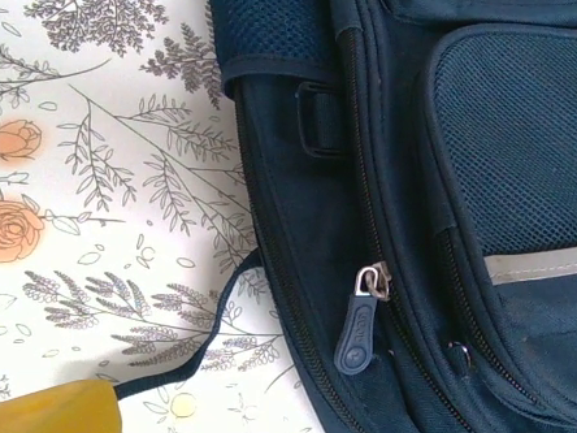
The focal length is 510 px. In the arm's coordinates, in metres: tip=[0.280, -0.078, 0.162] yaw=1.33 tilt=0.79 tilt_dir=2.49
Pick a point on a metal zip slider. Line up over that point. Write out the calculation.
Metal zip slider: at (354, 353)
Spot straight below the gripper: (243, 372)
Gap right in the image ≈ 0.028 m
Gap up in the image ≈ 0.008 m
Image right, in the arm's axes = (cos(yaw), sin(yaw)) = (cos(1.33), sin(1.33)) = (0.238, 0.971)
Image up, in the arm's axes = (-sin(yaw), cos(yaw)) = (-0.971, 0.238)
Move = gap right · image right + gap up · image up = 0.028 · (0.238, 0.971) + 0.008 · (-0.971, 0.238) = (-0.001, 0.029) m
New position = tip + move = (0.280, -0.078) + (-0.001, 0.029) = (0.279, -0.049) m
Length of the move = √((-0.001)² + 0.029²) = 0.029 m
Lined up to begin with (within 0.02 m)? 0.029 ≥ 0.02, so no
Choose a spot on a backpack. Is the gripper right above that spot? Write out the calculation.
Backpack: at (500, 99)
Spot straight below the gripper: (243, 372)
Gap right in the image ≈ 0.080 m
Gap up in the image ≈ 0.102 m
Image right, in the arm's axes = (cos(yaw), sin(yaw)) = (cos(1.33), sin(1.33)) = (0.238, 0.971)
Image up, in the arm's axes = (-sin(yaw), cos(yaw)) = (-0.971, 0.238)
Move = gap right · image right + gap up · image up = 0.080 · (0.238, 0.971) + 0.102 · (-0.971, 0.238) = (-0.080, 0.102) m
New position = tip + move = (0.280, -0.078) + (-0.080, 0.102) = (0.200, 0.024) m
Length of the move = √((-0.080)² + 0.102²) = 0.130 m
Lined up (within 0.02 m)? 0.130 ≥ 0.02, so no
